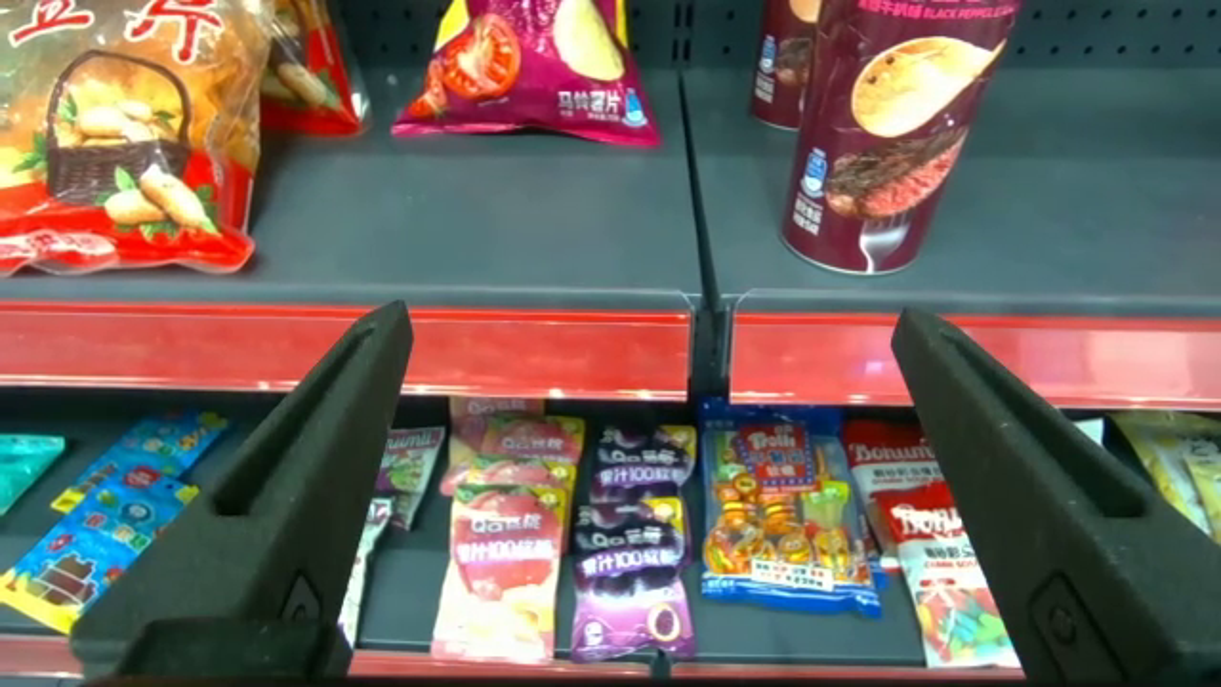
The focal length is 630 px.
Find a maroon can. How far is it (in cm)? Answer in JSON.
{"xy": [905, 58], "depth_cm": 22.6}
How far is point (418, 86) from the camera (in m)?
0.39
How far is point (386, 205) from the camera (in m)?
0.30
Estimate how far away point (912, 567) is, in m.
0.59
